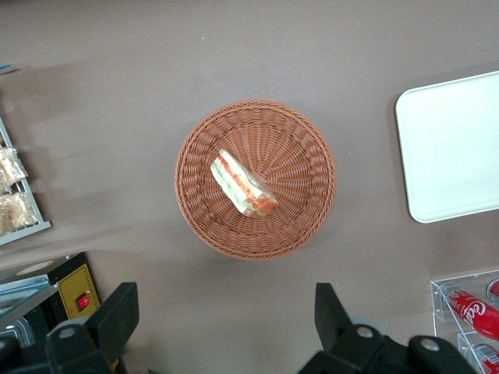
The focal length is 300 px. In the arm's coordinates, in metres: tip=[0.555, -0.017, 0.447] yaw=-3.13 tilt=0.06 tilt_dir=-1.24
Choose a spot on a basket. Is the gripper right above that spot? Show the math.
Basket: pixel (279, 146)
Where the gripper would land: (246, 201)
Error right in the image ≈ 0.061 m
Error up in the image ≈ 0.089 m
Image right, in the arm's axes = (cos(yaw), sin(yaw)) = (cos(-3.13), sin(-3.13)) = (-1.000, -0.012)
Image up, in the arm's axes = (-sin(yaw), cos(yaw)) = (0.012, -1.000)
Move = error right × image right + error up × image up = 0.061 × (-1.000, -0.012) + 0.089 × (0.012, -1.000) = (-0.060, -0.090) m
Target = tip + move = (0.555, -0.017) + (-0.060, -0.090) = (0.495, -0.107) m
Length of the move = √((-0.060)² + (-0.090)²) = 0.108 m
Lined up (within 0.02 m)? 0.108 ≥ 0.02, so no
